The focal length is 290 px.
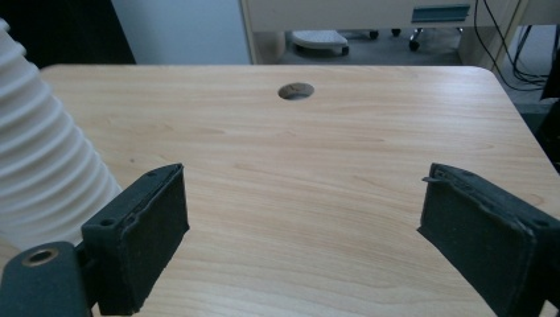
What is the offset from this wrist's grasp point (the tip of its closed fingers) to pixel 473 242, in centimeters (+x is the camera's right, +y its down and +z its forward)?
(4.0, 1.5, -4.0)

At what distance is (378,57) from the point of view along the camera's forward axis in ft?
5.911

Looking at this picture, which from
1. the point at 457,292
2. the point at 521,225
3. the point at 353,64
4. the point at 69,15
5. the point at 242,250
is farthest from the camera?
the point at 353,64

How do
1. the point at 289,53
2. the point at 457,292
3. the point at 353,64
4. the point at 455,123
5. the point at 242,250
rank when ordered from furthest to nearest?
the point at 289,53 → the point at 353,64 → the point at 455,123 → the point at 242,250 → the point at 457,292

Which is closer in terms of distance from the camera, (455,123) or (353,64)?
(455,123)

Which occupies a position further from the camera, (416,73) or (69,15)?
(69,15)

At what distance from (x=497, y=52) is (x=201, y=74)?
1351 mm

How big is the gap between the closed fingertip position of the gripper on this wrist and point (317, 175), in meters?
0.155

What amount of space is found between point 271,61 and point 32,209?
1798 millimetres

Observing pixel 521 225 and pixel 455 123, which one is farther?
pixel 455 123

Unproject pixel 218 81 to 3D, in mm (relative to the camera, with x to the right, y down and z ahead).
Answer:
(-94, -120, 446)

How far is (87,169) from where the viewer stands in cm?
21.4

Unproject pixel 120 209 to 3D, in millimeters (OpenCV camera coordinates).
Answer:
(-35, 11, 64)

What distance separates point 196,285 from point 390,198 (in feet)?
0.533

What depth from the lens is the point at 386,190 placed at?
0.241 meters

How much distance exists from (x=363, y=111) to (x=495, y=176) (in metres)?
0.145

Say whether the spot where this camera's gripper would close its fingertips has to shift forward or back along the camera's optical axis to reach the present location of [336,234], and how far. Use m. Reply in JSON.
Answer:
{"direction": "forward", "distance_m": 0.103}

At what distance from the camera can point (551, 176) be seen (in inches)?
9.19

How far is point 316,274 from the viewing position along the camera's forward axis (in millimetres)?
194

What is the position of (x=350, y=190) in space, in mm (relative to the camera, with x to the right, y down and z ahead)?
(61, 28, 246)

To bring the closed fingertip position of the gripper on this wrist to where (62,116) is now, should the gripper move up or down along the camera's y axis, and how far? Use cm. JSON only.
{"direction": "up", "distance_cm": 3.6}

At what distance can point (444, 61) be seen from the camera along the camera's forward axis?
166.2 centimetres

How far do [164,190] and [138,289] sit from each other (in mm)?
23

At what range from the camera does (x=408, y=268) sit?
0.189 meters

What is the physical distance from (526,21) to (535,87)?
29.9 cm

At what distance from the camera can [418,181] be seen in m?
0.245

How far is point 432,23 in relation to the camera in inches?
49.05
